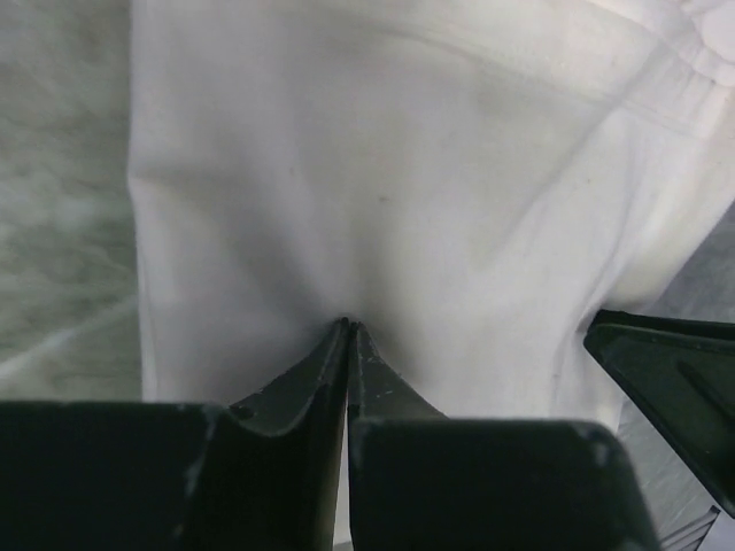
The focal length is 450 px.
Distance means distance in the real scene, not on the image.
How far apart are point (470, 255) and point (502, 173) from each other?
2.9 cm

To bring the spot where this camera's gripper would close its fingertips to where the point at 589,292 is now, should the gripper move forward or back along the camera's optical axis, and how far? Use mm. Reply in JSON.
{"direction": "forward", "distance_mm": 46}

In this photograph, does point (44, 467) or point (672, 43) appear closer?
point (44, 467)

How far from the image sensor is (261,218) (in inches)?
4.72

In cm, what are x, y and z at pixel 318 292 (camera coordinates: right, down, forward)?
(-1.4, 0.4, 13.7)

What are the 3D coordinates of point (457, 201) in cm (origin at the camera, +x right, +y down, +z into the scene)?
(3.0, -2.5, 14.7)

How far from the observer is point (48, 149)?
96mm

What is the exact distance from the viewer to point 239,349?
0.132m

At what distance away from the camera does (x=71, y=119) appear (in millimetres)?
96

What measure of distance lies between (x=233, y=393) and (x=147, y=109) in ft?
0.267

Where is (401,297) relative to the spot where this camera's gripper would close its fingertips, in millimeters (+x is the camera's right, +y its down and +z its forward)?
(18, -11, 1)

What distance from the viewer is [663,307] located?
26.9 cm

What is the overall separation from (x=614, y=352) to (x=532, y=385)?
37mm

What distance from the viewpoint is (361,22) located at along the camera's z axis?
0.113 metres

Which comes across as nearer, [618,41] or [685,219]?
[618,41]

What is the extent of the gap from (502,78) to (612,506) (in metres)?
0.134

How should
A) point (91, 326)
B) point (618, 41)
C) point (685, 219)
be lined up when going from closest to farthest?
point (91, 326) → point (618, 41) → point (685, 219)

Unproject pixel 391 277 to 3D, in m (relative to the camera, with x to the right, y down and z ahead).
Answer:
(0.008, 0.000, 0.146)

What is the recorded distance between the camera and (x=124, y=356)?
0.401ft

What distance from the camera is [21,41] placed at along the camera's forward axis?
8.7 cm

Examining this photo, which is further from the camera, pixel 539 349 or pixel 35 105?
pixel 539 349

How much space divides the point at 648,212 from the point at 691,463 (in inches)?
4.10

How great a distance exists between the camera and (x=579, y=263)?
0.185 metres

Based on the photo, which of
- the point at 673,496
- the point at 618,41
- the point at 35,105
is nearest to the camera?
the point at 35,105

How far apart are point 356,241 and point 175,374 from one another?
0.065 metres

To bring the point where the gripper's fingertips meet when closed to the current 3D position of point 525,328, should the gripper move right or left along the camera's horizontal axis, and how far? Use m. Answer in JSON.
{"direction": "right", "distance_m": 0.071}

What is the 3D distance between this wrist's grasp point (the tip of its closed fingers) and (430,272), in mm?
34
